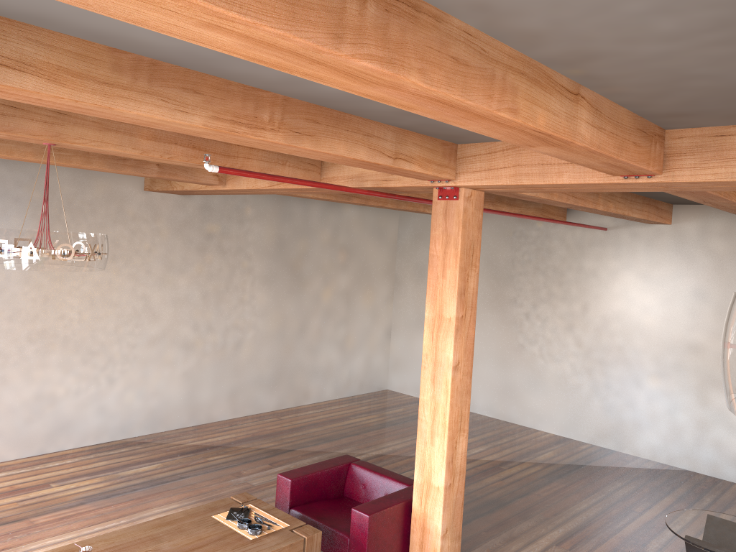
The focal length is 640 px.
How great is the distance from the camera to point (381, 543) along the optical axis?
4840 mm

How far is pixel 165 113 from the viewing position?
2984 mm

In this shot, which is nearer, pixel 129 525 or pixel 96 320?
pixel 129 525

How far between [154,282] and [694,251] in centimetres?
691

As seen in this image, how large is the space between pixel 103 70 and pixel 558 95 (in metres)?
1.96

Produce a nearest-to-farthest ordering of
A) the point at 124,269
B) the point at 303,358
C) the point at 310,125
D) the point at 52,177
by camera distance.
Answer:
the point at 310,125 → the point at 52,177 → the point at 124,269 → the point at 303,358

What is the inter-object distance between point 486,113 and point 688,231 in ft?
22.7

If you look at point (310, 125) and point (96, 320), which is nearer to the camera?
point (310, 125)

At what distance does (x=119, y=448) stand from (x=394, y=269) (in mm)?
5620

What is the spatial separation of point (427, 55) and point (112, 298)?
6625 millimetres

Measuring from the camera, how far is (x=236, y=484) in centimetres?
669

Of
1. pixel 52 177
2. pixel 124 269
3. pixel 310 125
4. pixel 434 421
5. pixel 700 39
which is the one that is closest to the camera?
pixel 700 39

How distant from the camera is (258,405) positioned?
9.40 metres

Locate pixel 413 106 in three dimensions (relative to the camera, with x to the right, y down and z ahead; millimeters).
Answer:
(168, -517, 2342)

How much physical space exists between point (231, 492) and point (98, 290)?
2.89 metres

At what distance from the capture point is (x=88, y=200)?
7.41 metres

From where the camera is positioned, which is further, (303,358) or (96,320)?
(303,358)

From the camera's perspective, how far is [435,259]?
16.3 ft

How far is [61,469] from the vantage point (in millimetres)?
6763

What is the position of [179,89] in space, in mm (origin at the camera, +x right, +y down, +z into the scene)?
(-898, -748, 3031)

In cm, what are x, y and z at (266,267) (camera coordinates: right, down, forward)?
(-150, 31, 937)

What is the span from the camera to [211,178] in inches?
259

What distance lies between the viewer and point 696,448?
8.06m
